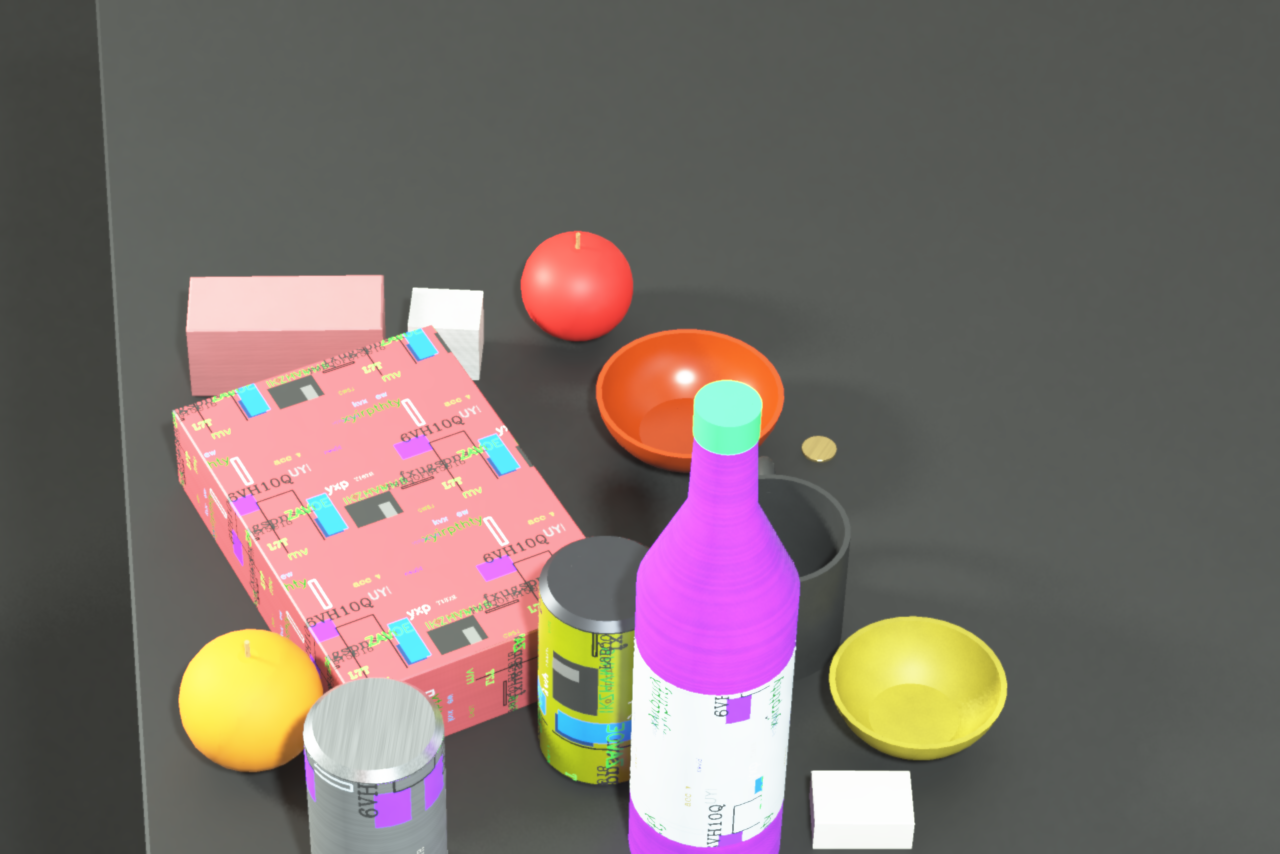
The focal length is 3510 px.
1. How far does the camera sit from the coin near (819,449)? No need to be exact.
2.0 meters
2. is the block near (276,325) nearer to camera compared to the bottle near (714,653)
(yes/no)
No
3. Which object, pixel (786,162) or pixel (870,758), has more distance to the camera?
Pixel (786,162)
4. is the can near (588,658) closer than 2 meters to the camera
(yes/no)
Yes
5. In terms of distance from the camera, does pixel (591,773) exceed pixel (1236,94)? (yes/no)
No
